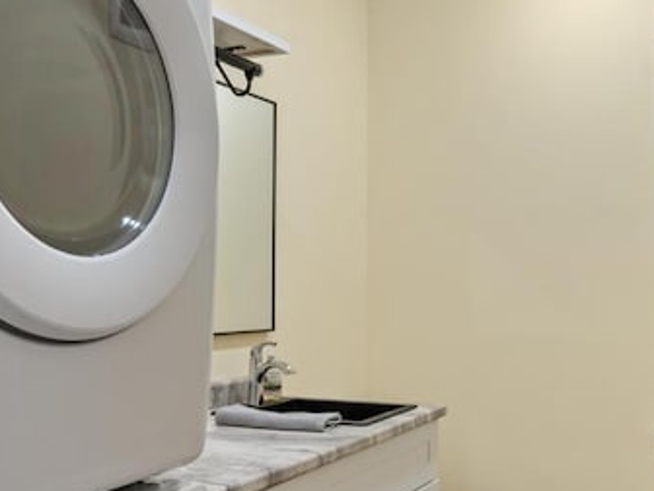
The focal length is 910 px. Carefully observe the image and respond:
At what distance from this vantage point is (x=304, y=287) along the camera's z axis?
131 inches

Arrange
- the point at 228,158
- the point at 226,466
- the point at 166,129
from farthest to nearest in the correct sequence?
1. the point at 228,158
2. the point at 226,466
3. the point at 166,129

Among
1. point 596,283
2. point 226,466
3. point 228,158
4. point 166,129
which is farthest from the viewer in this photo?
point 596,283

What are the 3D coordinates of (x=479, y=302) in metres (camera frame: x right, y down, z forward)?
(0.61, 0.23, 3.59)

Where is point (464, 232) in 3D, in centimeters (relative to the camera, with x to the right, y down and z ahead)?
(55, -5, 364)

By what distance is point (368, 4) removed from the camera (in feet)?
12.7

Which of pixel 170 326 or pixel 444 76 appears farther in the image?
pixel 444 76

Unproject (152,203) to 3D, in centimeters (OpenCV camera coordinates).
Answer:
(-22, -5, 120)

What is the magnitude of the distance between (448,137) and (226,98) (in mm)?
1157

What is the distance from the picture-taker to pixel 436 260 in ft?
12.1

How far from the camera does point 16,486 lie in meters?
0.99

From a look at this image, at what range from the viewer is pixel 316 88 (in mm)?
3457

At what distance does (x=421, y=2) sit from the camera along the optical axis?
376 centimetres

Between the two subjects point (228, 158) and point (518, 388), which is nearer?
point (228, 158)

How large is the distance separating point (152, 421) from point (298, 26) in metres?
2.36

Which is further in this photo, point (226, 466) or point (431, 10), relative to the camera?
point (431, 10)

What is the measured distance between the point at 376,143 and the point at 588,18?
96cm

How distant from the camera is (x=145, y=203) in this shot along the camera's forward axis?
1192mm

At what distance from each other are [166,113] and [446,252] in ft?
8.34

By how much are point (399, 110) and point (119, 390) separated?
9.16 ft

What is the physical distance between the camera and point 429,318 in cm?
368

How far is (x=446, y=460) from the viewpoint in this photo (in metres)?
3.62

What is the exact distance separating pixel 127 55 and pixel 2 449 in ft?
1.66
